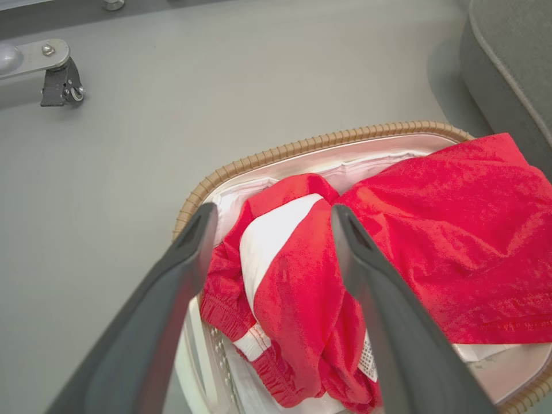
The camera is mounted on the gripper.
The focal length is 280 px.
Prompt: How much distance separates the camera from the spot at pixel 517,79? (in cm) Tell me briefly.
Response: About 33.3 cm from the camera.

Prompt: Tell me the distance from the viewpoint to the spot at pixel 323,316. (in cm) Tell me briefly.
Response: 20.0 cm, roughly.

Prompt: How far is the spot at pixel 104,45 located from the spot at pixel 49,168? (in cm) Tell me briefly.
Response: Roughly 22.4 cm.

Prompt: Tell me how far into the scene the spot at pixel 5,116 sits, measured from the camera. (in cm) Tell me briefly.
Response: Roughly 37.2 cm from the viewpoint.

